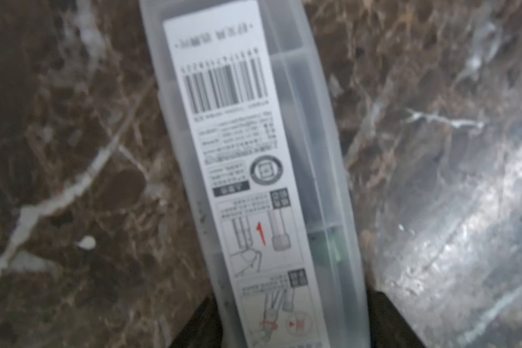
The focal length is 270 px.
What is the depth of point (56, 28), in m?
0.085
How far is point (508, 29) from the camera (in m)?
0.082
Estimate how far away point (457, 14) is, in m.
0.081
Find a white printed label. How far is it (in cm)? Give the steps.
Pixel: (216, 39)
Opposite edges: (211, 208), (296, 189)
Apparent size = sqrt((296 - 211)**2 + (208 - 189)**2) = 87 px
Physical size ~ 2.5 cm
Distance from the camera = focal length * physical size / apparent size = 270 * 2.5 / 87 = 7.8 cm
